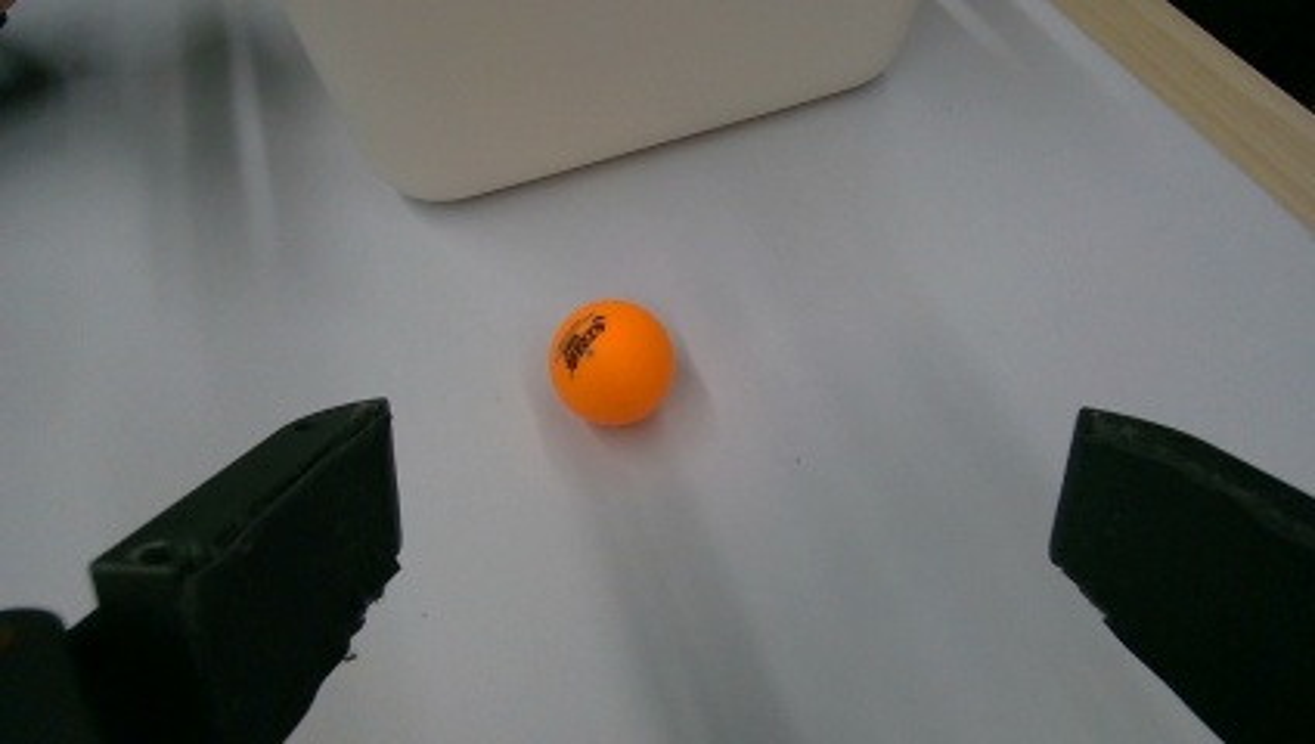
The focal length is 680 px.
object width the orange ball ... 4 cm
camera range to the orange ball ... 20 cm
